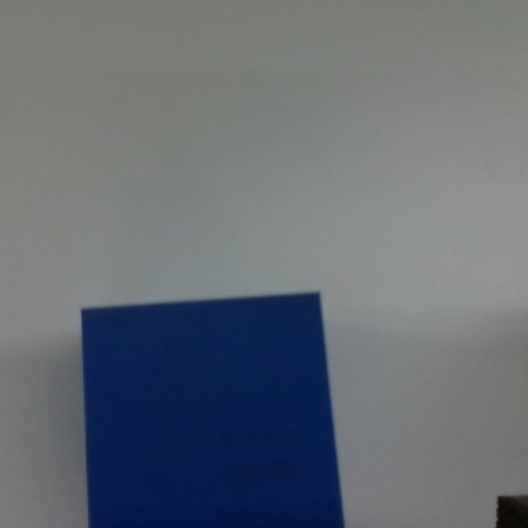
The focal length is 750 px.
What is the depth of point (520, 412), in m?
0.206
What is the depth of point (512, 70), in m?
0.216
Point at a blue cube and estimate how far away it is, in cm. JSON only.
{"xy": [207, 418], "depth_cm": 14.8}
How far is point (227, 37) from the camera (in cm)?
21.6
